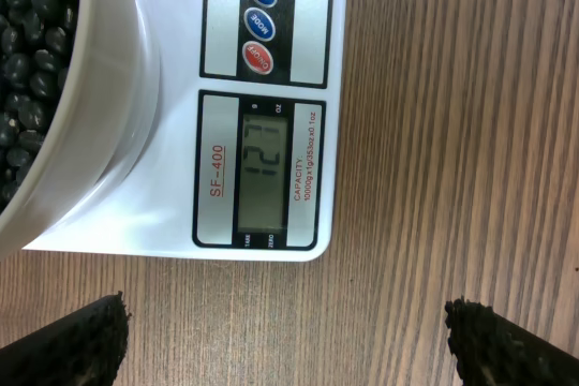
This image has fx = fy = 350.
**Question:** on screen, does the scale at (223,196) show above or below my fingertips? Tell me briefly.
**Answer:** In the 2D image, the scale at (223,196) is above the fingertips.

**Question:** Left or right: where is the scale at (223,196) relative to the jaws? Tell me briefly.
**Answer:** My answer: left.

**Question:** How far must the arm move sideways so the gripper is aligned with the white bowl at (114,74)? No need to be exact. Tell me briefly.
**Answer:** From here, 2 inches left.

